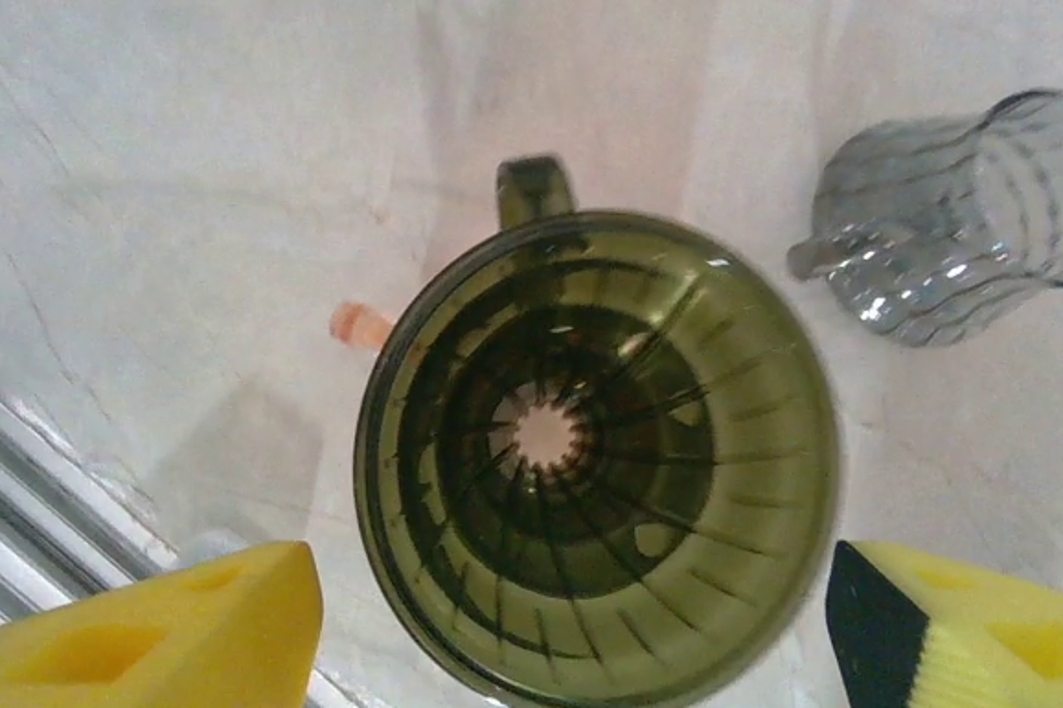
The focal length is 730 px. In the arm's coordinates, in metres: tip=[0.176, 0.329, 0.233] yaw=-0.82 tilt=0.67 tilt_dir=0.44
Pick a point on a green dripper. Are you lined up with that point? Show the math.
Green dripper: at (602, 458)
Where the gripper would land, going straight down: (483, 503)
Offset right in the image ≈ 0.036 m
Offset up in the image ≈ 0.011 m
Image right, in the arm's axes = (cos(yaw), sin(yaw)) = (cos(-0.82), sin(-0.82)) = (0.682, -0.731)
Image up, in the arm's axes = (-sin(yaw), cos(yaw)) = (0.731, 0.682)
Move = offset right * image right + offset up * image up = 0.036 * (0.682, -0.731) + 0.011 * (0.731, 0.682) = (0.033, -0.019) m
New position = tip + move = (0.176, 0.329) + (0.033, -0.019) = (0.209, 0.310) m
Length of the move = sqrt(0.033^2 + (-0.019)^2) = 0.038 m
Lined up (within 0.02 m)? 0.038 >= 0.02, so no
